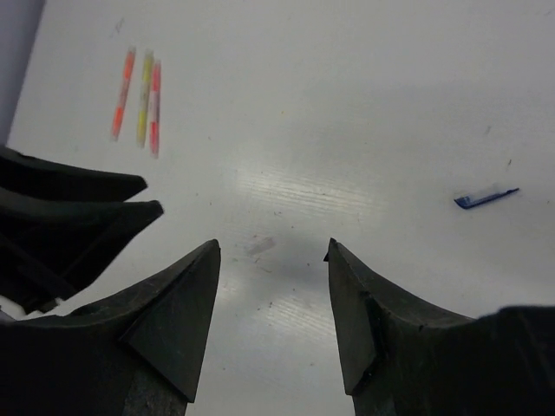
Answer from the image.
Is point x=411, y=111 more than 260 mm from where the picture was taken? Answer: Yes
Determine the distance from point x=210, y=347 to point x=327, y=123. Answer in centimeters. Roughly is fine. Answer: Somewhere around 30 cm.
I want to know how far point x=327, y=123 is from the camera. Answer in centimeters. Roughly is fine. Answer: Looks like 38 cm.
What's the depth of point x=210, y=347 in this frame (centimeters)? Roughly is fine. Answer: 41 cm or so.
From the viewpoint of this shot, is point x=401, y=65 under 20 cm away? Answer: No
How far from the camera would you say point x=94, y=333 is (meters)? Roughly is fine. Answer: It's about 0.05 m away.
